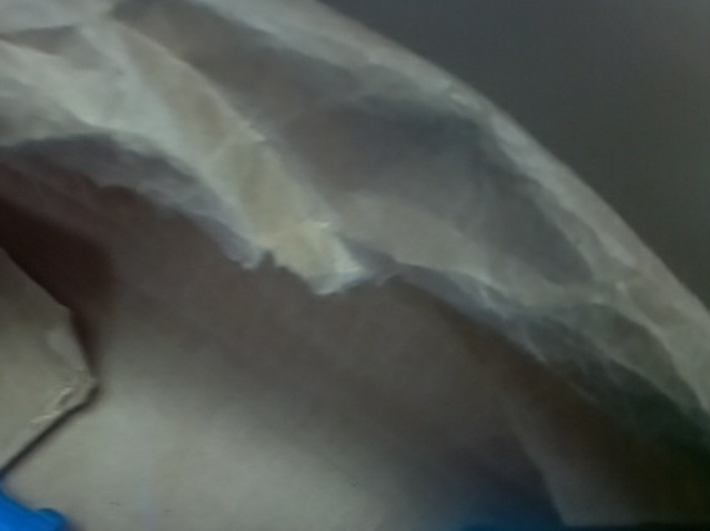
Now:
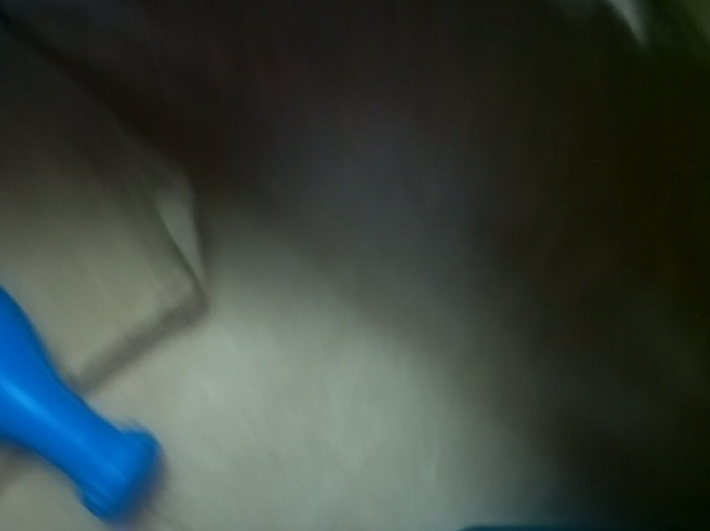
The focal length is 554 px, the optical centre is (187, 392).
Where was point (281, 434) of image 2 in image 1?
[170, 491]
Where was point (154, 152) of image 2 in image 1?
[45, 267]
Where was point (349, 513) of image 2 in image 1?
out of view
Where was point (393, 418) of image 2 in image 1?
[256, 468]
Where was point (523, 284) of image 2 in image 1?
[340, 356]
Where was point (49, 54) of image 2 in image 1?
out of view
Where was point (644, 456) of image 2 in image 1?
[454, 480]
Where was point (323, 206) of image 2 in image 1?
[183, 302]
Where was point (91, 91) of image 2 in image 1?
out of view
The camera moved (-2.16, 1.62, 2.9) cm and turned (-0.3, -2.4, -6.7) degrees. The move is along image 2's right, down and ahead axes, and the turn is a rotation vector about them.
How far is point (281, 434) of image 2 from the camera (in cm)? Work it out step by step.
Same point in image 1: (170, 491)
Lens distortion: small
Without the rotation = (170, 491) rotated by (0.3, 2.4, 6.7) degrees = (182, 487)
Disparity in x = 182 - 281 = -99 px
Pixels from centre = 182 - 187 = -5 px
Depth = (focal length · move right - pixels from centre · move ahead) / disparity = (554 · (-2.16) - (-5) · 2.9) / (-99) = (-1196.64 - (-14.5)) / (-99) = -1182.14 / (-99) = 11.9 cm
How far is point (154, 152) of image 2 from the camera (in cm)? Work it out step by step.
Same point in image 1: (45, 267)
Lens distortion: small
Without the rotation = (45, 267) rotated by (0.3, 2.4, 6.7) degrees = (85, 251)
Disparity in y = 251 - 152 = 99 px
Pixels from centre = 251 - 392 = -141 px
Depth = (focal length · move down - pixels from centre · move ahead) / disparity = (554 · 1.62 - (-141) · 2.9) / 99 = (897.48 - (-408.9)) / 99 = 1306.38 / 99 = 13.2 cm
